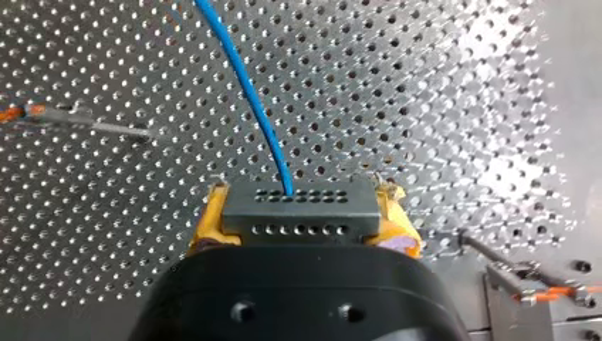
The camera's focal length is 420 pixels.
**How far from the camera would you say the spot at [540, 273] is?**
24.8 centimeters

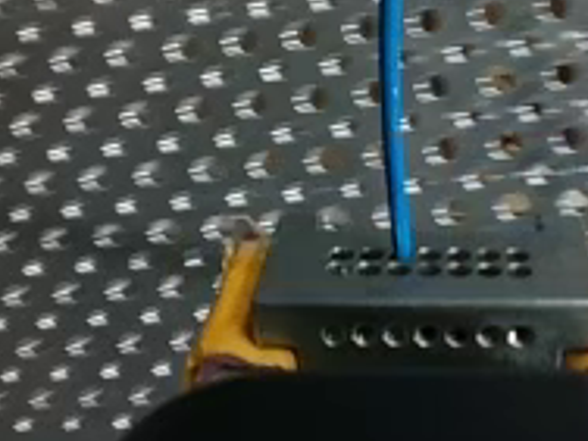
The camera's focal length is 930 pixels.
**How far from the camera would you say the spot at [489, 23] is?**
27.9 centimeters

